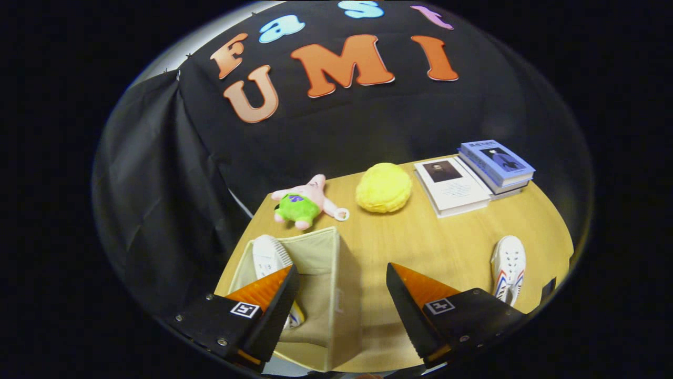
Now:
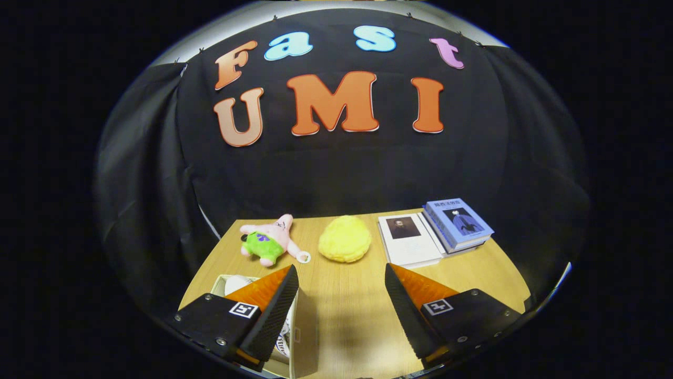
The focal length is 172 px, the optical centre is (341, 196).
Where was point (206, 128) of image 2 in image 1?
[221, 114]
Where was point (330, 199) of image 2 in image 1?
[362, 156]
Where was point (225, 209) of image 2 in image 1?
[256, 188]
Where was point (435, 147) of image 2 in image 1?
[455, 93]
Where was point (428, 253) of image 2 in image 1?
[474, 195]
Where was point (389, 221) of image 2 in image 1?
[426, 166]
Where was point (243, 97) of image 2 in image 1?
[250, 77]
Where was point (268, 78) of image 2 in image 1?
[270, 57]
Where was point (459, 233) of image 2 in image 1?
[503, 170]
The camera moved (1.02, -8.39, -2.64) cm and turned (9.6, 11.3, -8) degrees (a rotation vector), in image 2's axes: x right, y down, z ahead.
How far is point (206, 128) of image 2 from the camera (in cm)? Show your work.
Same point in image 1: (221, 114)
Lens distortion: too large to triangulate
Depth ≈ 62.9 cm
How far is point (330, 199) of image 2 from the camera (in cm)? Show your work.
Same point in image 1: (362, 156)
Lens distortion: too large to triangulate
Depth ≈ 79.7 cm
